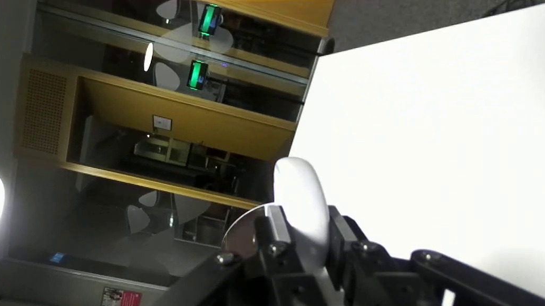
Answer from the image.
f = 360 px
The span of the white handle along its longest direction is 0.06 meters.
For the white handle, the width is 0.02 meters.
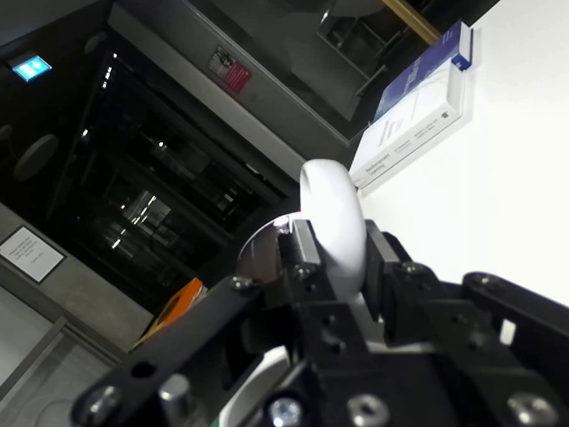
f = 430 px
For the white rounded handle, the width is 0.02 meters.
